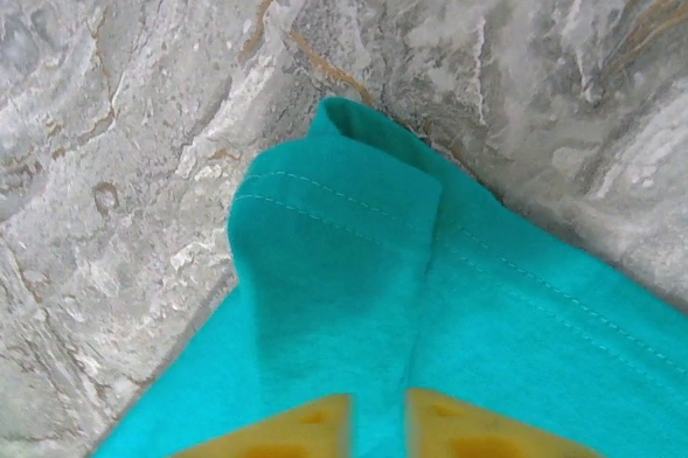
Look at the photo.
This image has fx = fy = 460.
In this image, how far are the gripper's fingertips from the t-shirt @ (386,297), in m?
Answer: 0.026 metres.
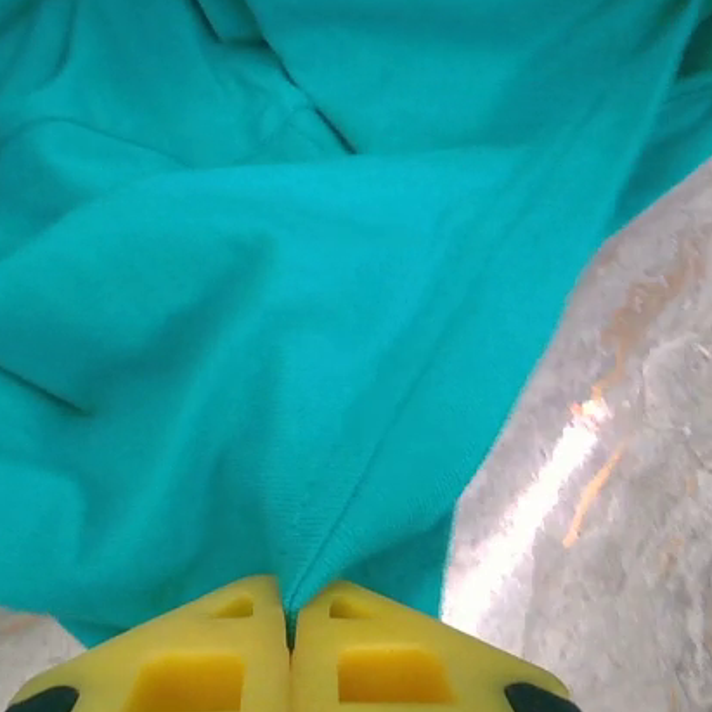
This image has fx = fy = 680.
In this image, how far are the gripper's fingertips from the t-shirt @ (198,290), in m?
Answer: 0.082 metres.
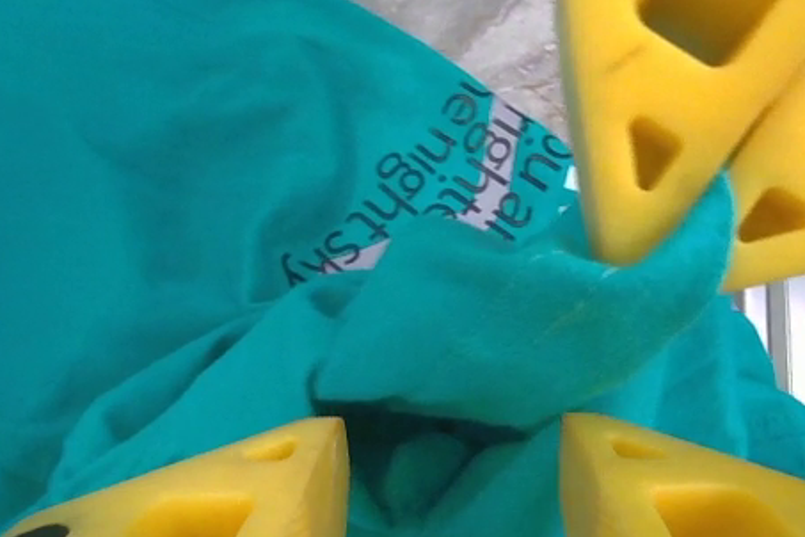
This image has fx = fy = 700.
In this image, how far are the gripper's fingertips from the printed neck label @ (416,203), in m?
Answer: 0.181 metres.
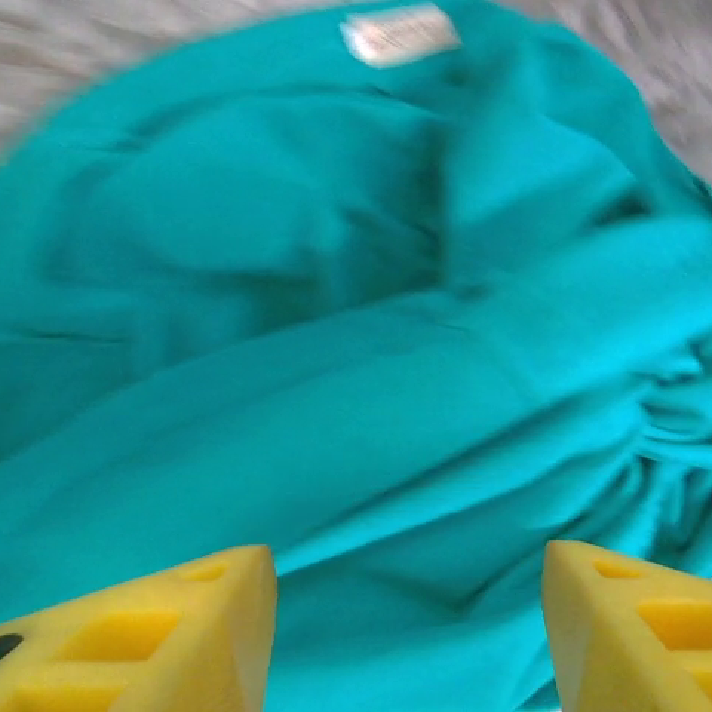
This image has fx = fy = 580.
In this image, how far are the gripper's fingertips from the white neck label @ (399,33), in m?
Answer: 0.205 metres.
